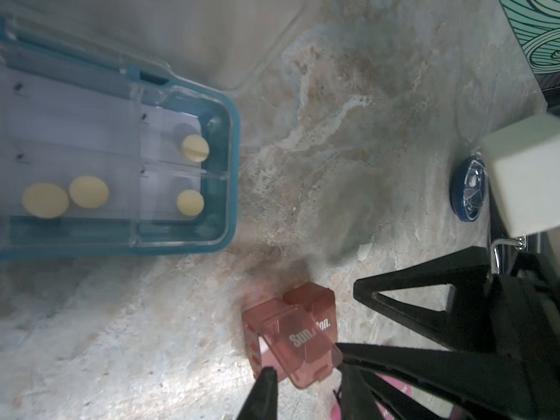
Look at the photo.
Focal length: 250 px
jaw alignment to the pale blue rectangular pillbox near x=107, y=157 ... Left 3.1 inches, up 2.6 inches
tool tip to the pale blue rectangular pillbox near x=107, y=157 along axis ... 1.6 inches
